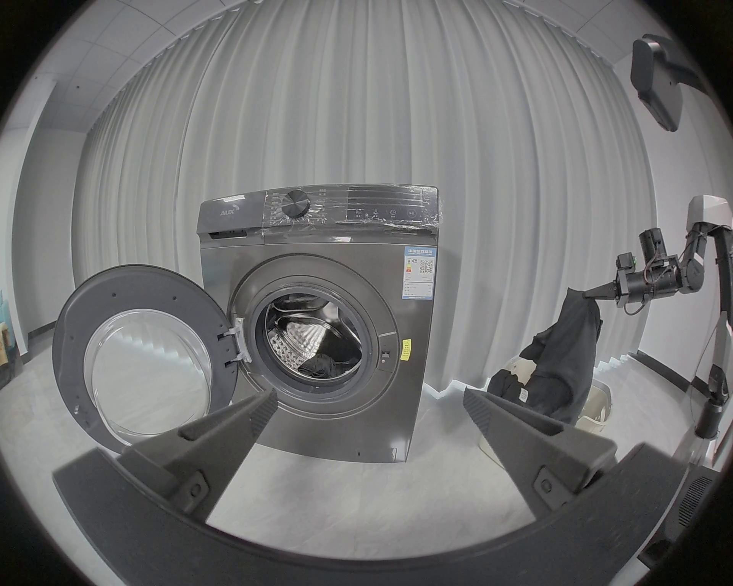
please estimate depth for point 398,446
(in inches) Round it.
roughly 21 inches
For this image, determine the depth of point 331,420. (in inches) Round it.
roughly 20 inches
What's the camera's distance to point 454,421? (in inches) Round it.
roughly 29 inches
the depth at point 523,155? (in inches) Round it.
roughly 25 inches
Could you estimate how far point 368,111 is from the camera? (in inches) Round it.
roughly 27 inches
